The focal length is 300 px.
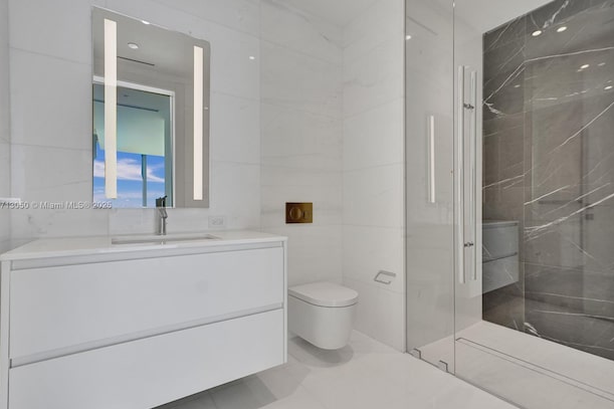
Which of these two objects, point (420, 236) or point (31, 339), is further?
point (420, 236)

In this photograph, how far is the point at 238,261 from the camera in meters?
1.45

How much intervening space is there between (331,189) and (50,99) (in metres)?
1.83

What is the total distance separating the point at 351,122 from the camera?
2468 mm

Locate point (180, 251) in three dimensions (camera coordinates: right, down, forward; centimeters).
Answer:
(-54, 20, 129)

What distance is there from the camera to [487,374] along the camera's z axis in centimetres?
162

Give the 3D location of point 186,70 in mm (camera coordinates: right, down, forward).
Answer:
(-737, -815, 1840)

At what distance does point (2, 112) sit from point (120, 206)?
0.61 meters

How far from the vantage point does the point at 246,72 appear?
6.85 feet

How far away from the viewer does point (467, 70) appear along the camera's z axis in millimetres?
1750

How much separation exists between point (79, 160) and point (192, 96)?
710 millimetres

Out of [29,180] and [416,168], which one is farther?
[416,168]

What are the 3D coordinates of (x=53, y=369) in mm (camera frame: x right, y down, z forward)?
(-890, 579, 1049)

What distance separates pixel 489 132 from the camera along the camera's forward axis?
1.68m

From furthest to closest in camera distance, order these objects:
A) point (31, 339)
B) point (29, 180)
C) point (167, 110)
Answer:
point (167, 110)
point (29, 180)
point (31, 339)

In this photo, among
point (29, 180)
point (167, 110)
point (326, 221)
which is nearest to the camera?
point (29, 180)

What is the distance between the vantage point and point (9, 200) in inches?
53.2

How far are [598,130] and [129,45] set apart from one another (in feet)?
7.76

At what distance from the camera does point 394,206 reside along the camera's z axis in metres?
2.10

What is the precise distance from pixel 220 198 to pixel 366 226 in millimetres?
1097

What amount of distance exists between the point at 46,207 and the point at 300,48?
1.95 m

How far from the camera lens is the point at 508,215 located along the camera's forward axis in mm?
1621

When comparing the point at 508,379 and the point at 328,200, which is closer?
the point at 508,379
